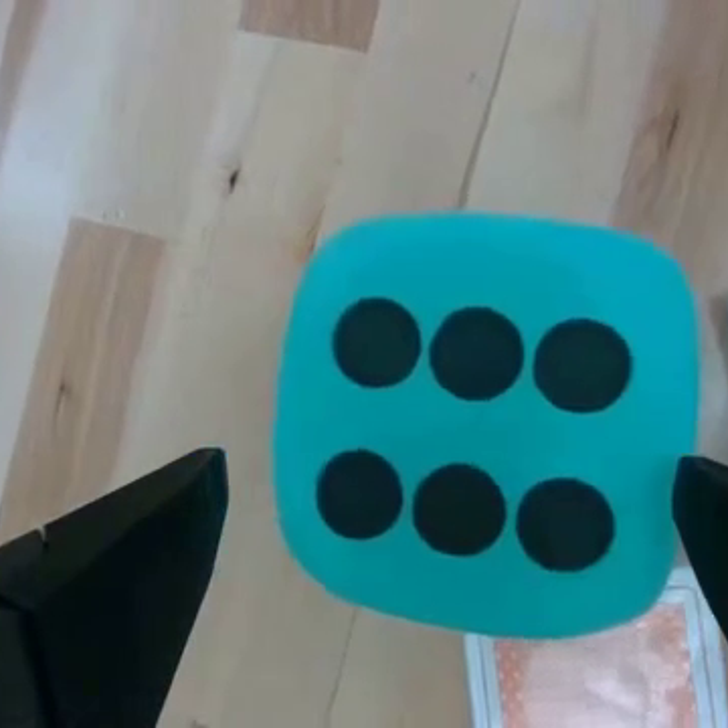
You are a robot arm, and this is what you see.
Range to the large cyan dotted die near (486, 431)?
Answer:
4.5 inches.
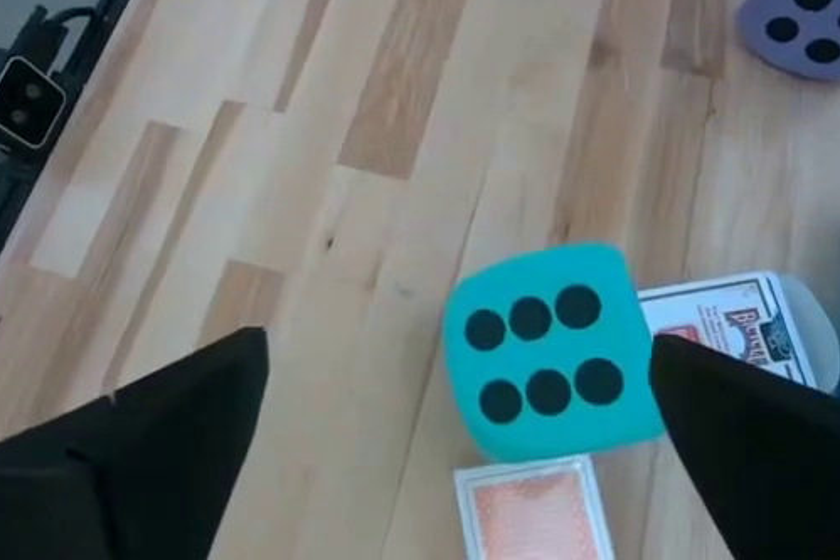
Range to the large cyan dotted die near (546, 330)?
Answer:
8.3 inches.
